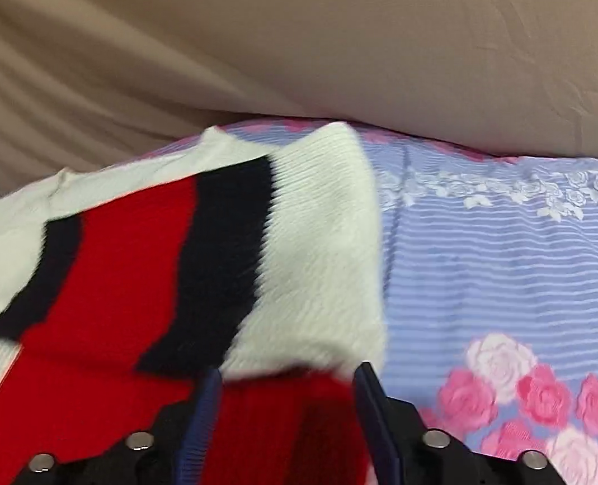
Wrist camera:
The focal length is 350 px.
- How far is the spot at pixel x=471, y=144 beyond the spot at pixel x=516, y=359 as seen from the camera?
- The spot at pixel x=471, y=144 is 14.3 cm farther back.
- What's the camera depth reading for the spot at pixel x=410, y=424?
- 7.7 cm.
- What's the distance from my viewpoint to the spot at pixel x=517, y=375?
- I'd estimate 14.1 cm.
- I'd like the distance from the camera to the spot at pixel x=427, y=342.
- It's 16.8 cm away.
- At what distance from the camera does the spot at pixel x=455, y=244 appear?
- Close to 21.9 cm.
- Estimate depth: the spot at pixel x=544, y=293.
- Around 17.5 cm.
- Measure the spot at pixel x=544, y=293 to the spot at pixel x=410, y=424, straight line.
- Just about 15.9 cm.
